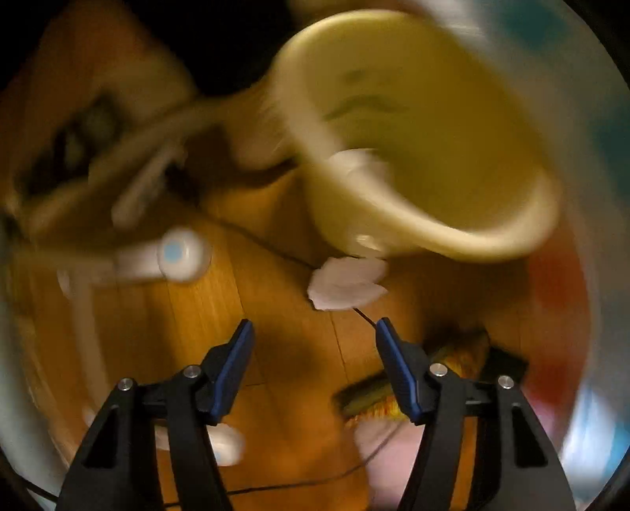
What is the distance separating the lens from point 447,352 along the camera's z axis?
0.253 metres

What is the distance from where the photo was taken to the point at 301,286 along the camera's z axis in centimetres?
23.8

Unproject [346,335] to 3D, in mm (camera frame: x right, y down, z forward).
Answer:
(33, 73, 240)

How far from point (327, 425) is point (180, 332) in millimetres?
190

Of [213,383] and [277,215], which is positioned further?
[277,215]

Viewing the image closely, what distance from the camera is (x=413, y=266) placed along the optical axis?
0.867ft

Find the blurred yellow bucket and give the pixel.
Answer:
(492,236)

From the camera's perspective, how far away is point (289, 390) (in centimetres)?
22.9

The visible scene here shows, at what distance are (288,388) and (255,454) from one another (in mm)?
107

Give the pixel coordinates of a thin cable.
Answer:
(276, 252)

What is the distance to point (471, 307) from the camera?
0.263 m

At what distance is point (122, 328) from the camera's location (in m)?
0.215

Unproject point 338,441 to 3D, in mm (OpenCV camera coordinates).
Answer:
(27, 204, 225)

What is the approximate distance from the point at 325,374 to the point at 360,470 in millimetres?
144

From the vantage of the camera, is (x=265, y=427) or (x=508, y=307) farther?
(x=508, y=307)

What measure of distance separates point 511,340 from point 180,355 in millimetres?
434

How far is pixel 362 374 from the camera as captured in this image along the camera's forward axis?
0.236 metres

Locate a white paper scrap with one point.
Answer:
(347, 283)

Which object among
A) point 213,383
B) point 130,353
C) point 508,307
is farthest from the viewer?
point 508,307

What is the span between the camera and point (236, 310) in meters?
0.230
